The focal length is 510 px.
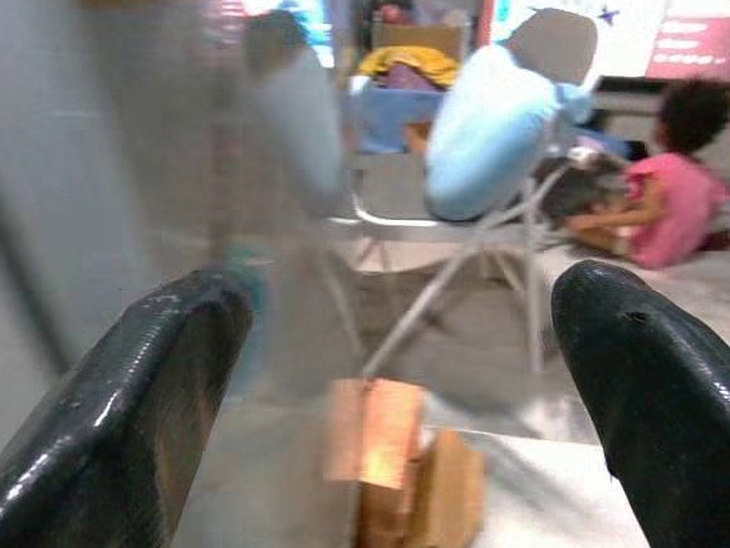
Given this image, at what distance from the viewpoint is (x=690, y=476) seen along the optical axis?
64 mm

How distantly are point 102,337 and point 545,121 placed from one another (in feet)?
2.849

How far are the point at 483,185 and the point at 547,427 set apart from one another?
1.745 ft

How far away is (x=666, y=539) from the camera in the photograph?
0.069 metres

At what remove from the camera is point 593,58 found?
33.24 inches

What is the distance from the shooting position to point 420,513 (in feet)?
2.768

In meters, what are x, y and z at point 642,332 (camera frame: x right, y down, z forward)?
(0.040, 0.008, 0.073)

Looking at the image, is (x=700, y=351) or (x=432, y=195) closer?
(x=700, y=351)

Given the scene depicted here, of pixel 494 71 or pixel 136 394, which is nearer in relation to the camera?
pixel 136 394

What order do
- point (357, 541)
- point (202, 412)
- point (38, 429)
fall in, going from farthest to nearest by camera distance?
point (357, 541) > point (202, 412) > point (38, 429)

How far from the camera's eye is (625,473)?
0.078 meters

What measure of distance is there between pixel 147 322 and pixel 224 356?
1.9cm

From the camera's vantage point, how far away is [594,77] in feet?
2.770

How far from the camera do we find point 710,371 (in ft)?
0.207

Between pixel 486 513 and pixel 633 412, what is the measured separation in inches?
37.01

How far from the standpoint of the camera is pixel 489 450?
3.298 ft

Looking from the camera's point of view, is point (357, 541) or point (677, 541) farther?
point (357, 541)

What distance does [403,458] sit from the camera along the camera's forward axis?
78.6 centimetres

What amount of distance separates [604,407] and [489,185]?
82.9 centimetres

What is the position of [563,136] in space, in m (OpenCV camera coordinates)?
(0.334, -0.232, 0.854)

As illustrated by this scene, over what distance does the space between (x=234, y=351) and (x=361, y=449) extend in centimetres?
74.4

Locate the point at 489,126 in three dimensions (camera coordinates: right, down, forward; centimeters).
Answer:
(21.5, -25.6, 87.9)

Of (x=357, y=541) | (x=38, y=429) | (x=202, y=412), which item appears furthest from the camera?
(x=357, y=541)
